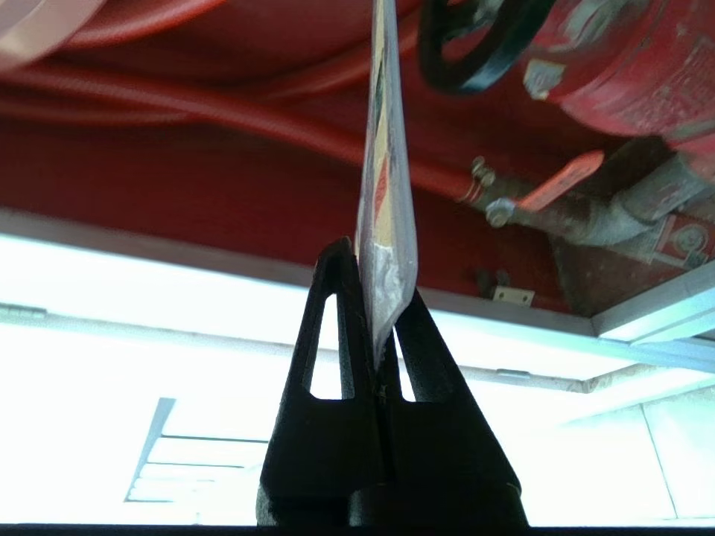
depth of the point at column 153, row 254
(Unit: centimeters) 31.1 centimeters
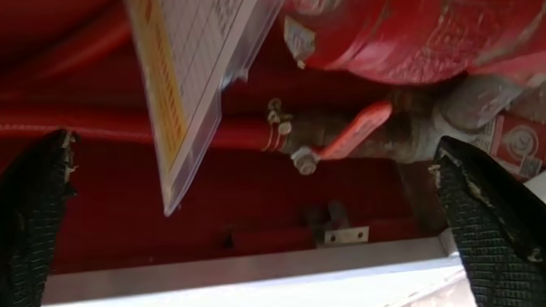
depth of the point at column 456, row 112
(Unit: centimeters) 39.8 centimeters
